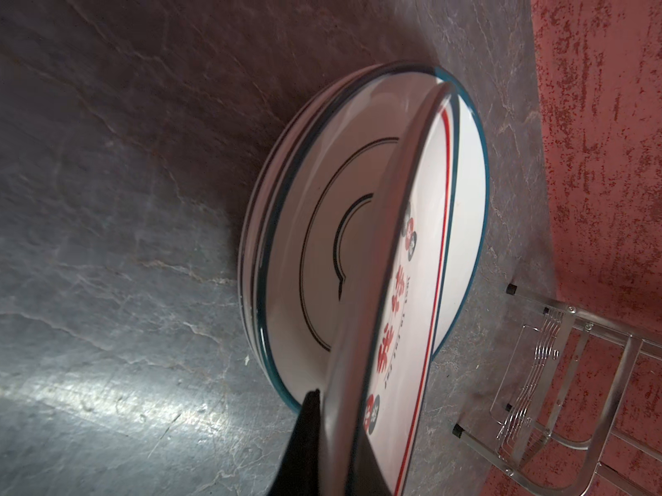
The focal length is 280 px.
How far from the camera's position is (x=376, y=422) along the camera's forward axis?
0.12 meters

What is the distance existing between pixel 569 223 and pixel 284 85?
61.9 centimetres

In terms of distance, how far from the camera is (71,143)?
0.317 feet

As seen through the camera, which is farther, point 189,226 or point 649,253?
point 649,253

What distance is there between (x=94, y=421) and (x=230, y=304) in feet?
0.24

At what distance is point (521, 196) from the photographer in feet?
1.28

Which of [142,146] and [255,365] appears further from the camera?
[255,365]

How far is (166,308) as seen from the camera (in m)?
0.13

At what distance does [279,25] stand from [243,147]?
55mm

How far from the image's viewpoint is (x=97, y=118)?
9.9cm

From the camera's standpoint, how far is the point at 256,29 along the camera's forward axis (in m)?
0.12

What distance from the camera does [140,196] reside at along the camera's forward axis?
113 mm

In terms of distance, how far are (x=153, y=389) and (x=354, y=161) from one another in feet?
0.48

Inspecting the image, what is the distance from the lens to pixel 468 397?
0.46 m

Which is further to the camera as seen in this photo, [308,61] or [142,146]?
[308,61]

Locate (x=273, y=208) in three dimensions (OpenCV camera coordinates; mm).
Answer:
(-21, -13, 103)

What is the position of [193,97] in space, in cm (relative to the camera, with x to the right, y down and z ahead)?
(-5.8, -5.9, 11.6)
